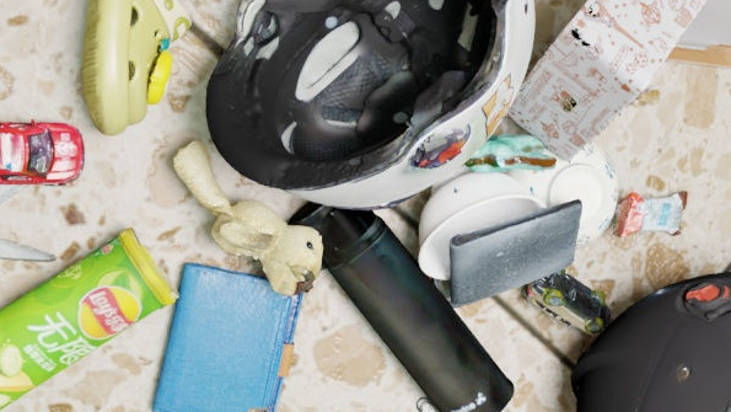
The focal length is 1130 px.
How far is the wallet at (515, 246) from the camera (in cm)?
96.9
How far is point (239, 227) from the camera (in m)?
0.887
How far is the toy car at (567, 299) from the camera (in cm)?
103.8
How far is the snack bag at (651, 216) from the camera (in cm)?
104.1
